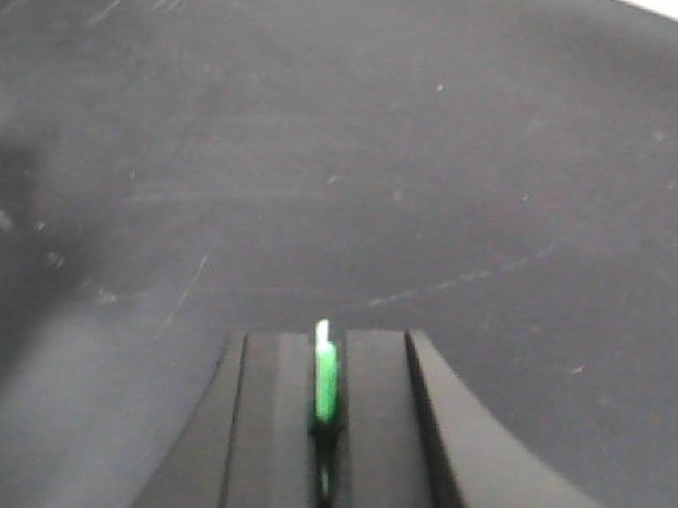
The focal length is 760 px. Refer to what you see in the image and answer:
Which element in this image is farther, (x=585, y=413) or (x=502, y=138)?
(x=502, y=138)

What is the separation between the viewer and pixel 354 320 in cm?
41.3

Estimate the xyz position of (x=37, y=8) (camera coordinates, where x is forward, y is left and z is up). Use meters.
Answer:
(0.561, 0.229, 0.187)

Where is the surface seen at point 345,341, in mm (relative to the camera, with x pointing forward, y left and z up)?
(108, -1, -12)

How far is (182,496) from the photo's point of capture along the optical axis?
0.080m

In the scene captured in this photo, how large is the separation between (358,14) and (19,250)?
0.282m

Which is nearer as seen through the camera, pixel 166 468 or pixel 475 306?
pixel 166 468

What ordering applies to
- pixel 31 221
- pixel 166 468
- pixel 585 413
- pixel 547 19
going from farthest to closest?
pixel 547 19 > pixel 31 221 > pixel 585 413 > pixel 166 468

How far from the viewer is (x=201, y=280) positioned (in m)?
0.431

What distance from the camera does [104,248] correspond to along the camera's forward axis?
0.446 m

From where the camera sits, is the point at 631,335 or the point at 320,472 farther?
the point at 631,335

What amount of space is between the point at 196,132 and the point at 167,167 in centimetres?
3.3

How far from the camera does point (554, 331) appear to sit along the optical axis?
0.404 metres

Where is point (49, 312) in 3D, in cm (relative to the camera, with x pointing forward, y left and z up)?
(42.6, 16.1, -3.3)

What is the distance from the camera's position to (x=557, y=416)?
14.99 inches

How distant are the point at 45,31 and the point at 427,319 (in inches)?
14.10

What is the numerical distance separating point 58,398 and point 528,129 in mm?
315

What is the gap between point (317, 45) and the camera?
1.722 ft

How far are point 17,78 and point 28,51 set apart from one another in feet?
0.091

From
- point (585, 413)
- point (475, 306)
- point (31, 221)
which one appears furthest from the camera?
point (31, 221)

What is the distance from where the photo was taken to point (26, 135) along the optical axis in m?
0.494

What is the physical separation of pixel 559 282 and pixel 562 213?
4.6 centimetres

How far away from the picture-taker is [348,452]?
0.089 m
